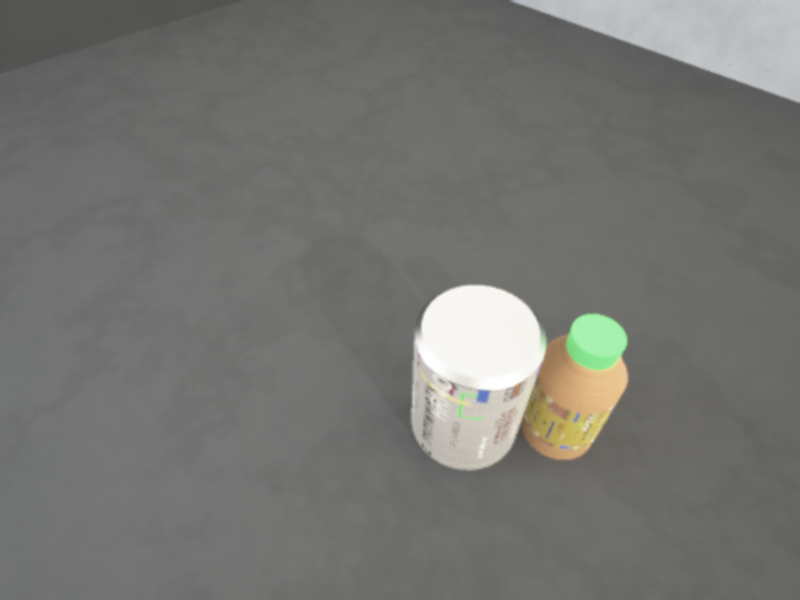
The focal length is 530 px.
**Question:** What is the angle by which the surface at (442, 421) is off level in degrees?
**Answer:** 90

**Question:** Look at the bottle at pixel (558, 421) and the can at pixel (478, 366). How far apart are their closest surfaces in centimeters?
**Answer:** 0.4

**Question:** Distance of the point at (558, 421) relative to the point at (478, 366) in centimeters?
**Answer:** 8.4

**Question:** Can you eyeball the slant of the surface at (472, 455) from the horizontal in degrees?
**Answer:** 90

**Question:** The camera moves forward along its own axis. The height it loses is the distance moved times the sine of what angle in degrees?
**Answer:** 49

